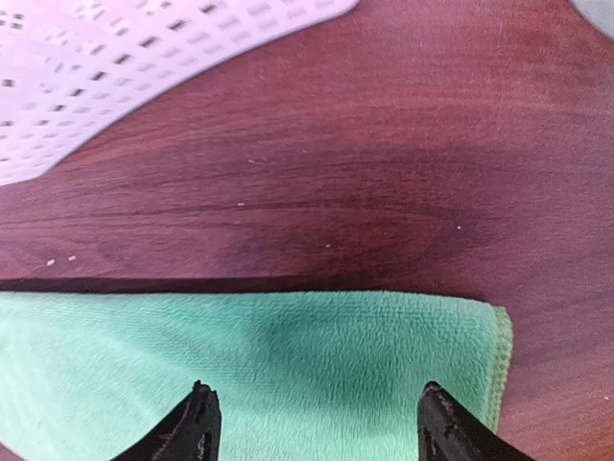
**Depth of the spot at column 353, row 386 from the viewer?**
Approximately 0.112 metres

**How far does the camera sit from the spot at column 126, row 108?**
Approximately 0.115 metres

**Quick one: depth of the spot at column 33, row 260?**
Approximately 0.143 metres

